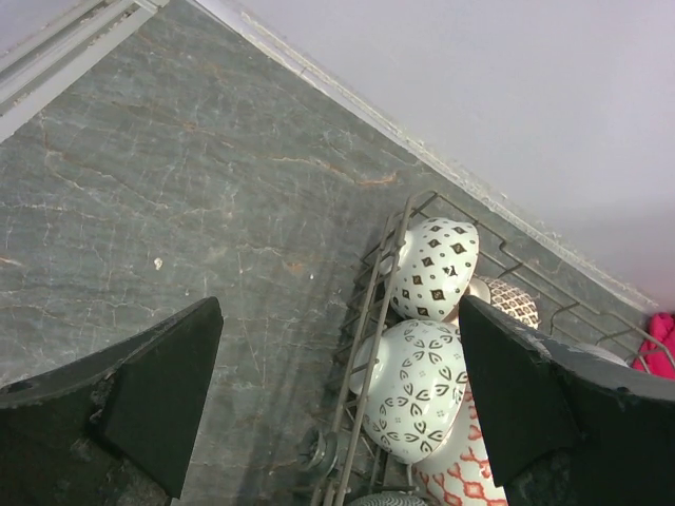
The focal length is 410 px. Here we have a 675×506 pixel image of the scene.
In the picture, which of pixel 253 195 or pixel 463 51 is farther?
pixel 463 51

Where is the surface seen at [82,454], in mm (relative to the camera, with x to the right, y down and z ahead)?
(-45, 35, 71)

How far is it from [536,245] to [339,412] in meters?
0.486

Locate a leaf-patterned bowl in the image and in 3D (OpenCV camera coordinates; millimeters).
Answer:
(416,390), at (50, 96, 285)

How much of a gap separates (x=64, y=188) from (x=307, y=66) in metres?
0.339

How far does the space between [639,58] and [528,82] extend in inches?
4.30

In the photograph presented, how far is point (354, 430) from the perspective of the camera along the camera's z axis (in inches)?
10.69

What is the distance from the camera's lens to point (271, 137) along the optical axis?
1.539 feet

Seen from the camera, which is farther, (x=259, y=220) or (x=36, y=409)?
(x=259, y=220)

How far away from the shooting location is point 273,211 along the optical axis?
426 mm

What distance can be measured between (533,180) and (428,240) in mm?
306

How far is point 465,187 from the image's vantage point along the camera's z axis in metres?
0.614

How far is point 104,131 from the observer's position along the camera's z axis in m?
0.371

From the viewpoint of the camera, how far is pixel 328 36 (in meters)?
0.512

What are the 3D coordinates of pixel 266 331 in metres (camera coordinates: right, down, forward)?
(-0.069, 0.071, 0.366)

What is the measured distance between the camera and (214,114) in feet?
1.452

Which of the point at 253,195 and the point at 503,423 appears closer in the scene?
the point at 503,423

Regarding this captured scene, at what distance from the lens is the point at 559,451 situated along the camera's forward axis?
0.079 m
